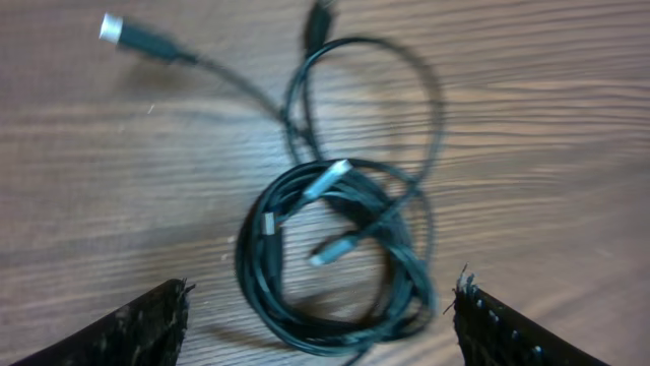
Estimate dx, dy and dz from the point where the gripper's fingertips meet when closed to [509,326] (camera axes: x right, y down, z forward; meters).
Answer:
(0.040, -0.003, -0.026)

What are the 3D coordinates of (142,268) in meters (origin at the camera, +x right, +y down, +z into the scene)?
(-0.101, 0.047, 0.181)

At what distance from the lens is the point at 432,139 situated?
0.760ft

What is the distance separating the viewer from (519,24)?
259mm

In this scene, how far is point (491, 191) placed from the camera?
0.788 ft

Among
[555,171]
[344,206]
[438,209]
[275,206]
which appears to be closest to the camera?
[275,206]

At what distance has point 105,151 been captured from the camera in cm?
18.1

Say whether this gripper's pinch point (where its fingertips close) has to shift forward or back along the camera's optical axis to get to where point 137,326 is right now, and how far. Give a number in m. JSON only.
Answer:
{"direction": "back", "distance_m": 0.024}

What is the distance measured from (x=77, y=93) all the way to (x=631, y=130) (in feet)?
1.35

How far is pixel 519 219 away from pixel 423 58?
138mm

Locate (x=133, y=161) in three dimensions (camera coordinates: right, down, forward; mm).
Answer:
(-108, -13, 184)

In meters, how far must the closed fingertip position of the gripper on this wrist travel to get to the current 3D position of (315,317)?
0.12

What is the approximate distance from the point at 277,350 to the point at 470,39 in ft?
0.83

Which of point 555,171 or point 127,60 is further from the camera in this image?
point 555,171

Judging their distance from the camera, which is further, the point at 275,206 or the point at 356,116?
the point at 356,116

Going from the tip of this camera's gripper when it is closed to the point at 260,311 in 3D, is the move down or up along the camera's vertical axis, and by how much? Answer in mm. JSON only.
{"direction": "down", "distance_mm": 35}

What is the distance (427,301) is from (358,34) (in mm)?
181

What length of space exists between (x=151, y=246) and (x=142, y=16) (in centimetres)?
13.3

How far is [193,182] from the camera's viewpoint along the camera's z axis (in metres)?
0.19

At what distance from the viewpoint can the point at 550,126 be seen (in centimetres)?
25.8

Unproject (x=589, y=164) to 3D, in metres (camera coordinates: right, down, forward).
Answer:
(0.214, -0.016, 0.265)

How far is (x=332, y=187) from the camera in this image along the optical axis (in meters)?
0.19

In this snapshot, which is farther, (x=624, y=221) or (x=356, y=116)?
(x=624, y=221)

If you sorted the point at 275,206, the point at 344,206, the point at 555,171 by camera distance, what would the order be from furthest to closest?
the point at 555,171 > the point at 344,206 > the point at 275,206

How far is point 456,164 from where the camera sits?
235mm

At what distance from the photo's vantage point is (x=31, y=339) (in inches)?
6.56

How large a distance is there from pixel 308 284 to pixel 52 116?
0.560 feet
